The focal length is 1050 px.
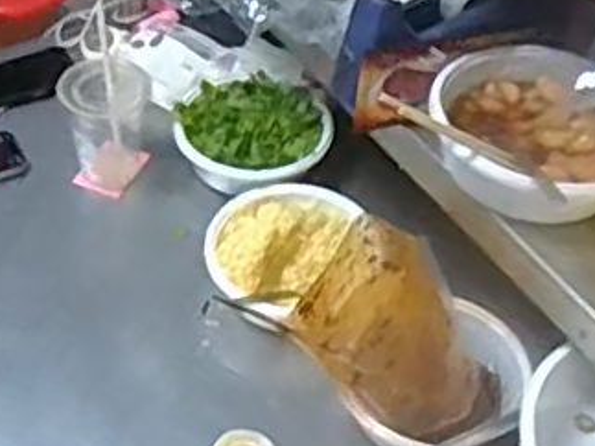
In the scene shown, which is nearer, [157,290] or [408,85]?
[408,85]

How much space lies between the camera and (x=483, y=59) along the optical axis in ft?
2.92

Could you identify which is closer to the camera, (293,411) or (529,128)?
(529,128)

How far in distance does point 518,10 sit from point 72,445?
541 mm

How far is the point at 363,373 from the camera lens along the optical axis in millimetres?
858

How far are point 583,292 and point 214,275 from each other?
36.0 cm

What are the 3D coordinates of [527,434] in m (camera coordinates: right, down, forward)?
(0.173, 0.160, 0.812)

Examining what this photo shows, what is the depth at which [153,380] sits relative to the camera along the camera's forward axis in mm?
993

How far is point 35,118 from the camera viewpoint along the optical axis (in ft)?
3.96

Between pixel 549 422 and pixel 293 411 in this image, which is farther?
pixel 293 411

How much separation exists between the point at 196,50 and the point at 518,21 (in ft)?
1.51

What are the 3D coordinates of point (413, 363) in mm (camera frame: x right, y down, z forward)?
(98, 120, 906)

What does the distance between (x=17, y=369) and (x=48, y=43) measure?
501 mm

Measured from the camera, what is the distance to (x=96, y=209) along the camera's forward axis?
3.707ft

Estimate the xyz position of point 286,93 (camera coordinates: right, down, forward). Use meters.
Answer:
(-0.013, -0.146, 1.185)

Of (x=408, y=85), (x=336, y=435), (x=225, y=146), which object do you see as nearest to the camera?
(x=408, y=85)

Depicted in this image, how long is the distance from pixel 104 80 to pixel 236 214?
8.12 inches

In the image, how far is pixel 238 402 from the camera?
98.6 cm

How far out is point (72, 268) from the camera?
1.08m

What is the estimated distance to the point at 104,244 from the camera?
1.10 metres

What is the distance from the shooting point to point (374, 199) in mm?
1168

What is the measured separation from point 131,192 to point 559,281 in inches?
20.31

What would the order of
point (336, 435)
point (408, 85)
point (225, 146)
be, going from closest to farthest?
point (408, 85)
point (336, 435)
point (225, 146)
